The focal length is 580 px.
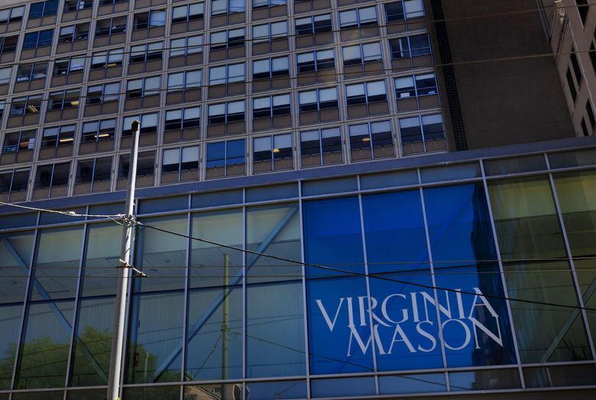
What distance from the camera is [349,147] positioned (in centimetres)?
4081

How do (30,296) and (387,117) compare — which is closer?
(30,296)

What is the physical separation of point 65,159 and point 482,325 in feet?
126

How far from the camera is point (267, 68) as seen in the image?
147 ft

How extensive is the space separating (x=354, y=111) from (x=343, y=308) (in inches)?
1102

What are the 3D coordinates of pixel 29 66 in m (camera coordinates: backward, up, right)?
(-49.25, 11.24, -22.65)

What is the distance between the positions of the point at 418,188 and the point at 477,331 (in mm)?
4293

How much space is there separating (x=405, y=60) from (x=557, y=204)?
2904cm

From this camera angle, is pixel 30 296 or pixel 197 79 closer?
pixel 30 296

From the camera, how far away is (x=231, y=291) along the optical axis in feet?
53.5

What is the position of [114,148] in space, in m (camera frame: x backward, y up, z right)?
(-44.38, 3.92, -13.91)

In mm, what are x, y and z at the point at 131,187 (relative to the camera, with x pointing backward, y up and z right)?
(-12609, 272, -3605)

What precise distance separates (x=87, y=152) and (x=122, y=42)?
32.9ft

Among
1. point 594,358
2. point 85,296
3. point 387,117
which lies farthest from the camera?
point 387,117

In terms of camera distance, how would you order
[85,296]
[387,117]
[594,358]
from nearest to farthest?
1. [594,358]
2. [85,296]
3. [387,117]

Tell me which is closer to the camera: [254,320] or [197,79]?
[254,320]

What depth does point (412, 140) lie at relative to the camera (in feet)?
132

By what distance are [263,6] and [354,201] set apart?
3398 cm

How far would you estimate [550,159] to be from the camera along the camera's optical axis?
16266 mm

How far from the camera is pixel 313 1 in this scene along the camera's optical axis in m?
45.8

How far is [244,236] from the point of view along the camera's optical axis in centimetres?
1703

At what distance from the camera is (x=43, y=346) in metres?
16.8

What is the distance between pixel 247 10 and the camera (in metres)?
47.0
